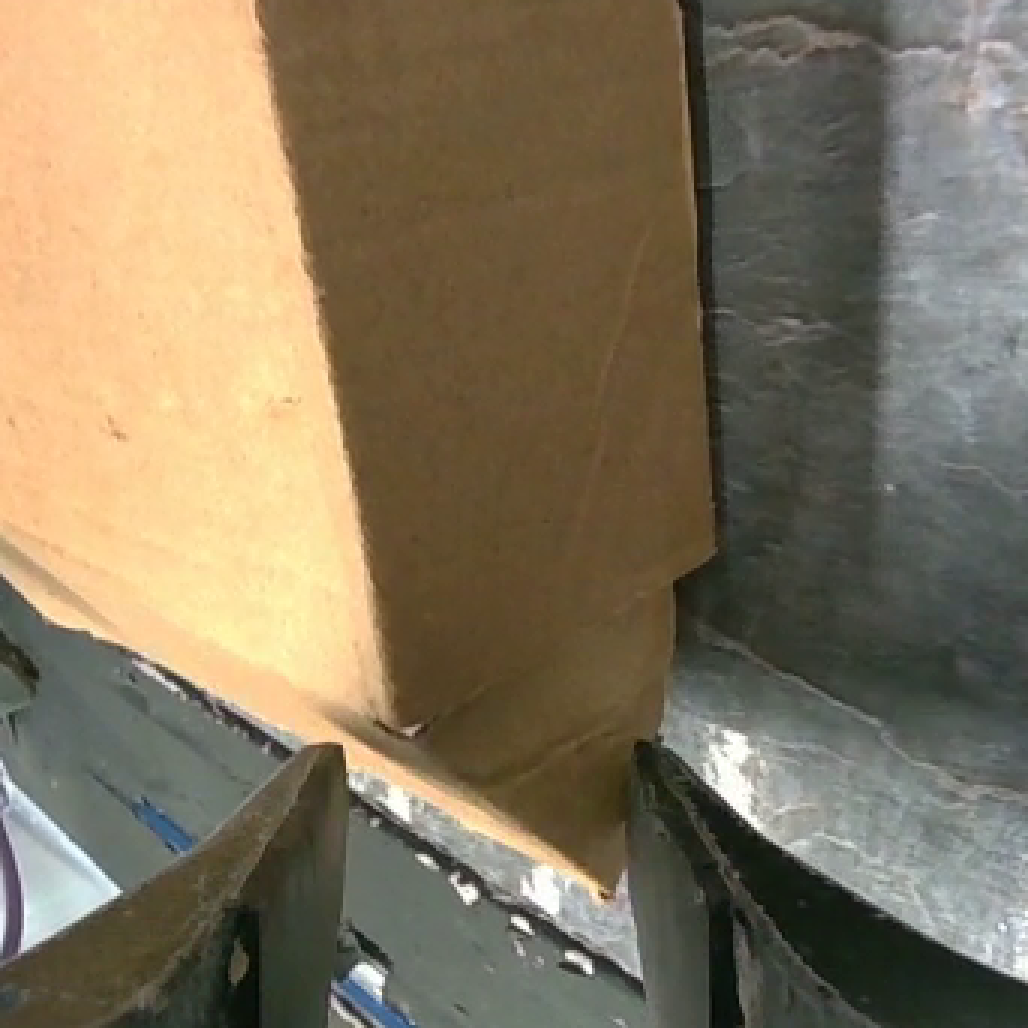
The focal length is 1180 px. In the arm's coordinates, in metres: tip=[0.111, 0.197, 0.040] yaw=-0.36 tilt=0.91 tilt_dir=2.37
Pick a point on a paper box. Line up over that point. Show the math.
Paper box: at (148, 299)
Going straight down, the gripper lands at: (650, 681)
Gap right in the picture ≈ -0.025 m
Gap up in the picture ≈ 0.060 m
Picture right, in the arm's axes = (cos(yaw), sin(yaw)) = (cos(-0.36), sin(-0.36)) = (0.936, -0.352)
Picture up, in the arm's axes = (-sin(yaw), cos(yaw)) = (0.352, 0.936)
Move = gap right × picture right + gap up × picture up = -0.025 × (0.936, -0.352) + 0.060 × (0.352, 0.936) = (-0.002, 0.065) m
Target = tip + move = (0.111, 0.197) + (-0.002, 0.065) = (0.109, 0.262) m
Distance to move = √((-0.002)² + 0.065²) = 0.065 m
Lined up before the move (within 0.02 m)? 0.065 ≥ 0.02, so no
